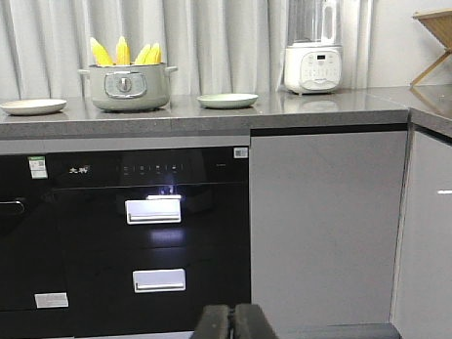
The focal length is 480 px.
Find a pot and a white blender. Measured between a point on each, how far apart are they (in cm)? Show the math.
Pot: at (119, 87), depth ~ 139.6 cm
White blender: at (314, 33), depth ~ 177.1 cm
Gap across the image ~ 69.2 cm
Depth gap = 177.1 - 139.6 = 37.5 cm
Straight-line distance = sqrt(gap across the image**2 + depth gap**2) = sqrt(69.2**2 + 37.5**2) = 78.7 cm
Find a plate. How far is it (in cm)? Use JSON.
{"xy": [28, 106], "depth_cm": 142.8}
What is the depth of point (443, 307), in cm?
123.5
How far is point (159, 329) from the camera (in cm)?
161.1
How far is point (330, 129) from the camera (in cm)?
139.2
